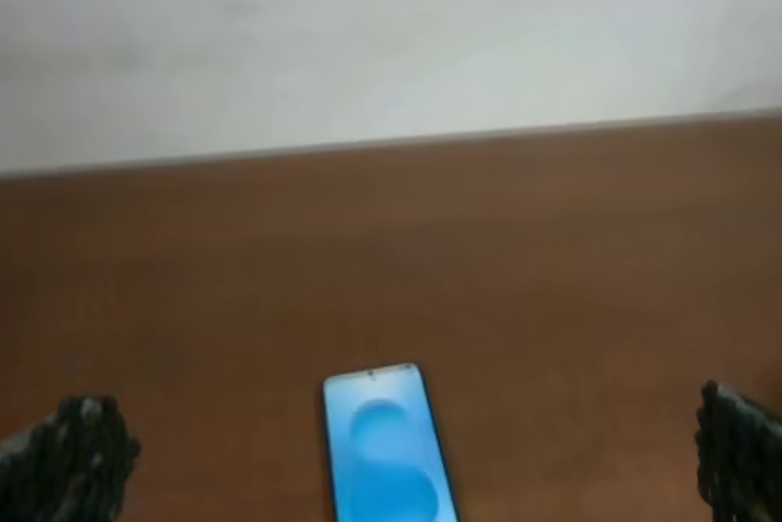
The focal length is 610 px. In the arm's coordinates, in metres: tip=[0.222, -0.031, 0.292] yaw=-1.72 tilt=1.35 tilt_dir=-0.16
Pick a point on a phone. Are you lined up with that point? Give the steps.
Phone: at (393, 507)
Spot straight below the gripper: below the picture
Offset right in the picture ≈ -0.008 m
Offset up in the picture ≈ 0.125 m
Picture right, in the arm's axes = (cos(yaw), sin(yaw)) = (cos(-1.72), sin(-1.72)) = (-0.149, -0.989)
Picture up, in the arm's axes = (-sin(yaw), cos(yaw)) = (0.989, -0.149)
Move = offset right × picture right + offset up × picture up = -0.008 × (-0.149, -0.989) + 0.125 × (0.989, -0.149) = (0.125, -0.011) m
New position = tip + move = (0.222, -0.031) + (0.125, -0.011) = (0.347, -0.042) m
Distance to move = √(0.125² + (-0.011)²) = 0.125 m
Lined up (within 0.02 m)? 0.125 ≥ 0.02, so no
